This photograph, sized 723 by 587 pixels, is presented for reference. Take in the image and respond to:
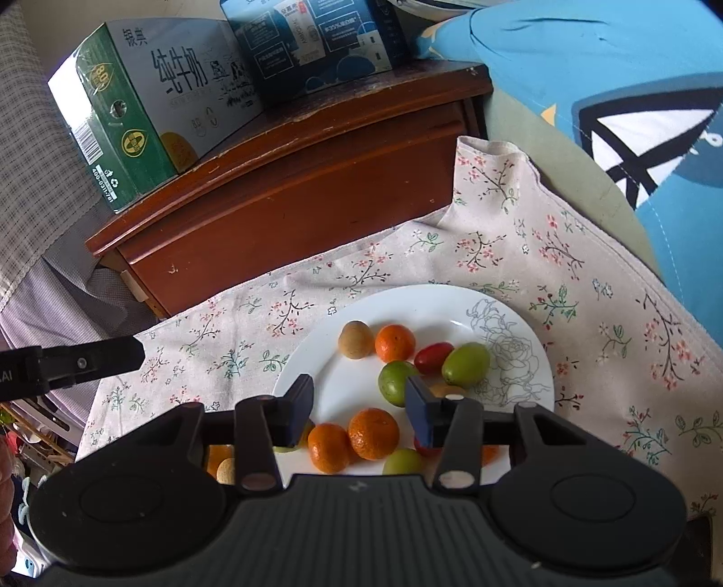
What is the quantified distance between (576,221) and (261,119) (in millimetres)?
396

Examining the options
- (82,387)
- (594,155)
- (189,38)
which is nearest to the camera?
(594,155)

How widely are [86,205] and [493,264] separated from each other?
0.731m

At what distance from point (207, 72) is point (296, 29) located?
15.4cm

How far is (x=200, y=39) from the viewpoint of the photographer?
1.057 ft

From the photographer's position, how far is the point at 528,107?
0.199 metres

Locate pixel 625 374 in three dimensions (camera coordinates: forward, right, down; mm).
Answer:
(162, 173, 46)

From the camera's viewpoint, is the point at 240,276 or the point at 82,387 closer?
the point at 240,276

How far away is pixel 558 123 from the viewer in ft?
0.543

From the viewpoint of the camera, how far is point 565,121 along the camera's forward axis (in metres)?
0.158

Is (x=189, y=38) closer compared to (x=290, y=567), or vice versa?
(x=290, y=567)

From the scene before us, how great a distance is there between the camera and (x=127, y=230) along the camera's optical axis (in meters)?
0.316

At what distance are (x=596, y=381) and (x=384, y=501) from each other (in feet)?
0.683

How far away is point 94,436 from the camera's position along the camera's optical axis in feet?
1.014

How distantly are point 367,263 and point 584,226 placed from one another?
0.760 feet

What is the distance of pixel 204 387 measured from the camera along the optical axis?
30.9cm

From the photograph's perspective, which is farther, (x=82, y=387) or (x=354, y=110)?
(x=82, y=387)

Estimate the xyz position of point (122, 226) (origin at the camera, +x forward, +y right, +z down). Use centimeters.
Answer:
(31.0, -26.7, -8.8)

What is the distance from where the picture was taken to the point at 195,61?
31.3 cm

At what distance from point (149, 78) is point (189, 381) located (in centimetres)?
32.9

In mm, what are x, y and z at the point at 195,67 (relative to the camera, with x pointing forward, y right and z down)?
(315, -205, -302)

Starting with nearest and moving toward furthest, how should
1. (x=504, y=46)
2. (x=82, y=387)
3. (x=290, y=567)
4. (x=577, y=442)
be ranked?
(x=290, y=567) < (x=577, y=442) < (x=504, y=46) < (x=82, y=387)

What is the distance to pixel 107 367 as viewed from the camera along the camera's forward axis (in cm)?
13.6
